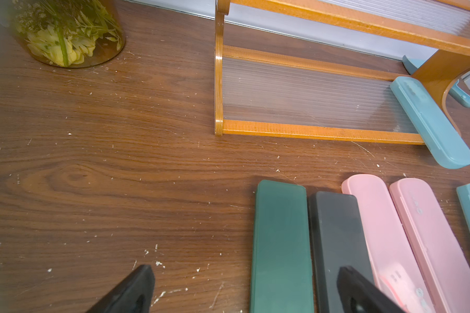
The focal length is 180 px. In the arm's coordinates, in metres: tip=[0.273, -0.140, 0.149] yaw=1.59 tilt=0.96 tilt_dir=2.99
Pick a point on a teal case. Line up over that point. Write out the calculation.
Teal case: pixel (281, 278)
Where the gripper would land: (223, 267)
Offset right in the image ≈ 0.063 m
Offset up in the image ≈ -0.010 m
Image right, in the arm's axes = (cos(yaw), sin(yaw)) = (cos(1.59), sin(1.59)) = (-0.019, 1.000)
Image up, in the arm's axes = (-sin(yaw), cos(yaw)) = (-1.000, -0.019)
Move = offset right × image right + offset up × image up = 0.063 × (-0.019, 1.000) + (-0.010) × (-1.000, -0.019) = (0.009, 0.063) m
Target = tip + move = (0.273, -0.140) + (0.009, 0.063) = (0.282, -0.077) m
Length of the move = √(0.009² + 0.063²) = 0.064 m
Already lined up (within 0.02 m)? 0.064 ≥ 0.02, so no
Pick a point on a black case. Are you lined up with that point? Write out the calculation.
Black case: pixel (338, 239)
Where the gripper would land: (223, 267)
Offset right in the image ≈ 0.146 m
Offset up in the image ≈ 0.030 m
Image right, in the arm's axes = (cos(yaw), sin(yaw)) = (cos(1.59), sin(1.59)) = (-0.019, 1.000)
Image up, in the arm's axes = (-sin(yaw), cos(yaw)) = (-1.000, -0.019)
Move = offset right × image right + offset up × image up = 0.146 × (-0.019, 1.000) + 0.030 × (-1.000, -0.019) = (-0.033, 0.145) m
Target = tip + move = (0.273, -0.140) + (-0.033, 0.145) = (0.240, 0.005) m
Length of the move = √((-0.033)² + 0.145²) = 0.149 m
Lined up (within 0.02 m)? 0.149 ≥ 0.02, so no
